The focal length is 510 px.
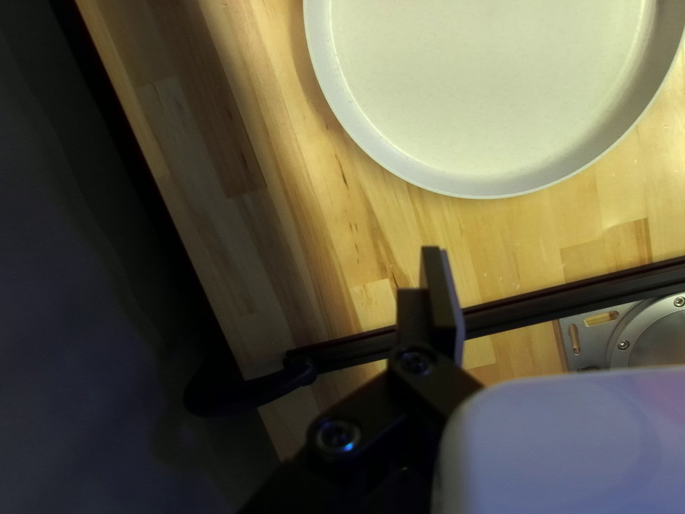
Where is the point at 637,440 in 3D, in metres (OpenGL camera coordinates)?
(0.040, -0.025, -0.065)

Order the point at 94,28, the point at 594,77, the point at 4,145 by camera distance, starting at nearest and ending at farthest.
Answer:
1. the point at 594,77
2. the point at 94,28
3. the point at 4,145

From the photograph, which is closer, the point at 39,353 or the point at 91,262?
the point at 39,353

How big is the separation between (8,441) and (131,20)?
294 mm

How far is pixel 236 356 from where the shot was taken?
453 mm

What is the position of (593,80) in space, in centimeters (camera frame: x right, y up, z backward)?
(17.7, 12.4, -35.0)

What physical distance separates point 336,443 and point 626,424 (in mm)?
48

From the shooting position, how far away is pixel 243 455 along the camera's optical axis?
0.505 meters

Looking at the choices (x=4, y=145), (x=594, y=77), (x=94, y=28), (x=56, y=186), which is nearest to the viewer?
(x=594, y=77)

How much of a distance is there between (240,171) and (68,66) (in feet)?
0.666

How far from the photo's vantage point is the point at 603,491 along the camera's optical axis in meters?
0.060

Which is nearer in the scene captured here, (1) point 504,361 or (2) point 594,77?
(2) point 594,77

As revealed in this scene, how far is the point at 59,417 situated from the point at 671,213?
47.8 cm

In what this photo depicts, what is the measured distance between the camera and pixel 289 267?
0.423 m

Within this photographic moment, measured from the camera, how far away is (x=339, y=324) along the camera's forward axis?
0.436 metres

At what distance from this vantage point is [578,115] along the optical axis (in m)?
0.358

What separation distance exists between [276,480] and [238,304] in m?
0.358

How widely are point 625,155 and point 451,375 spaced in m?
0.343

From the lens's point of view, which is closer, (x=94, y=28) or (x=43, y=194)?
(x=94, y=28)

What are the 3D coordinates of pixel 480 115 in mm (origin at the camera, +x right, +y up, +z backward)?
(100, 102, -363)

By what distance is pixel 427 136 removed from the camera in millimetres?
371

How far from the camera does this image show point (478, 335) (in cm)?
42.2

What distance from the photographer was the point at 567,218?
38.5cm
